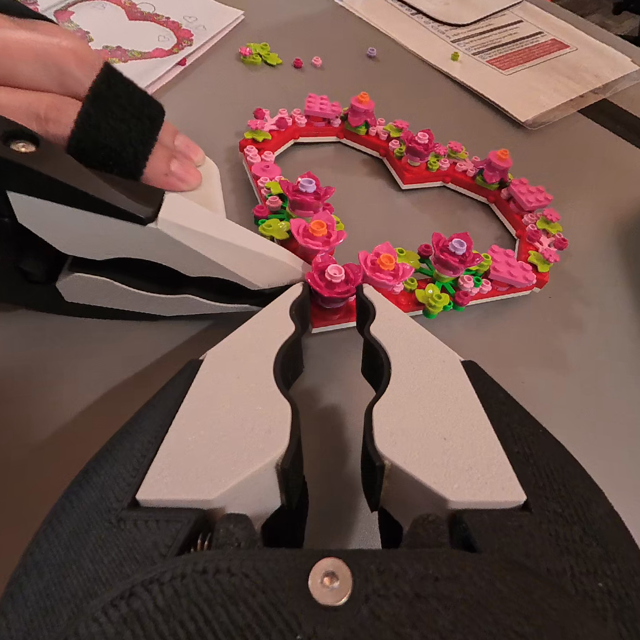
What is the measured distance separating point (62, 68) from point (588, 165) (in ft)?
1.08

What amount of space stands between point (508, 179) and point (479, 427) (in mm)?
212

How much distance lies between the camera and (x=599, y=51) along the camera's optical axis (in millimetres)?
376

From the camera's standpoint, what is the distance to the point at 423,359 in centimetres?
9.4

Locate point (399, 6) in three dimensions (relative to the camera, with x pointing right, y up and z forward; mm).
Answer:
(82, 316, 376)

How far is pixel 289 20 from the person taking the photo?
0.34 metres

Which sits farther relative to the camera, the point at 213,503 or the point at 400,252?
the point at 400,252

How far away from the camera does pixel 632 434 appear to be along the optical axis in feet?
0.57

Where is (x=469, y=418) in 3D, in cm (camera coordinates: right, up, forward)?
(3.2, -2.1, 7.7)

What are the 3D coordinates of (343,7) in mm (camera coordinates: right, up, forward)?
(24, 301, 362)

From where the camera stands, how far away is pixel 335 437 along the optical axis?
0.532 feet

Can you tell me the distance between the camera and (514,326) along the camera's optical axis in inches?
7.86

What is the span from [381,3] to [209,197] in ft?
1.20

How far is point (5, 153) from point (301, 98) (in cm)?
22.7

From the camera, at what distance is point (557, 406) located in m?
0.18

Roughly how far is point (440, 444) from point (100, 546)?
60mm

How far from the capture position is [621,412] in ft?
0.59

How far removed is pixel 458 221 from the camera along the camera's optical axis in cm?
23.5
